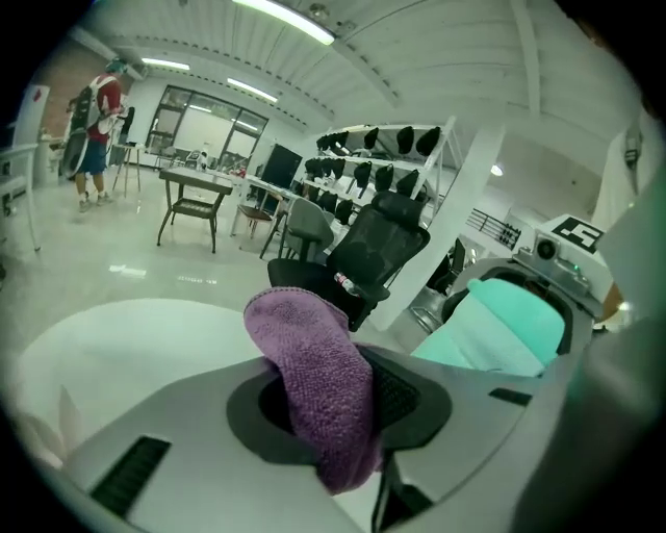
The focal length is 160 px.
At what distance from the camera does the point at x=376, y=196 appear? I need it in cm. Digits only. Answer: 100.8
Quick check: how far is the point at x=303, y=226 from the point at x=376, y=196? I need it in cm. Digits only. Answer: 55.5
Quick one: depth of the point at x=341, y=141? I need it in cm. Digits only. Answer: 171.0
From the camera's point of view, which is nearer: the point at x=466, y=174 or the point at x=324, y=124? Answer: point at x=466, y=174
